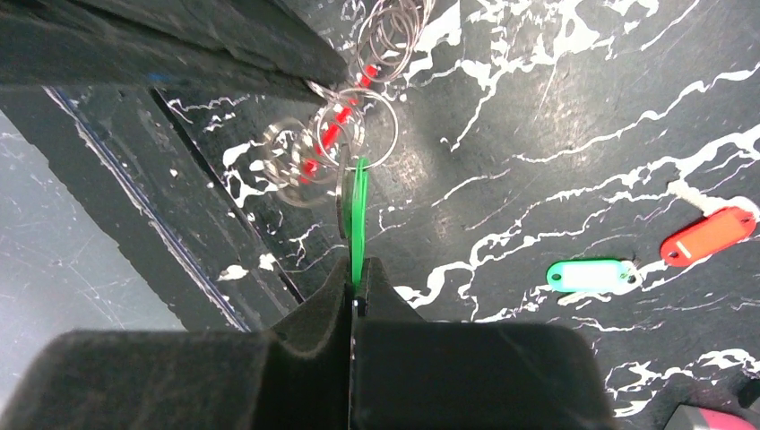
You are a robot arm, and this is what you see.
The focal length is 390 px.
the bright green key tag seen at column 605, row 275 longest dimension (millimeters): 56
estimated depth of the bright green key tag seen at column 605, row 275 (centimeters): 25
